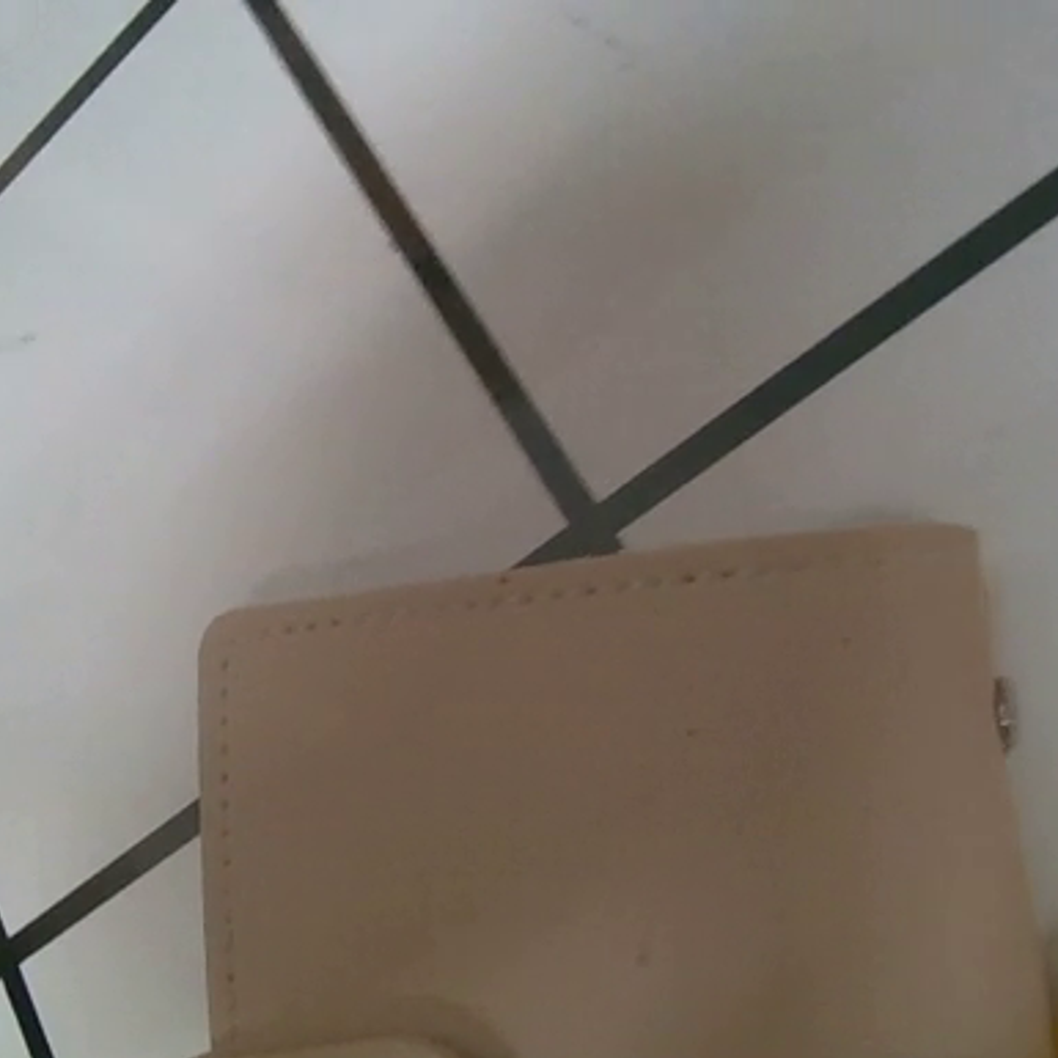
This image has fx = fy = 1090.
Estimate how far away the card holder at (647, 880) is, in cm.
9.5
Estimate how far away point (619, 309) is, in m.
0.114
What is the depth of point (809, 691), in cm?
8.8
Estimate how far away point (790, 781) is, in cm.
8.8
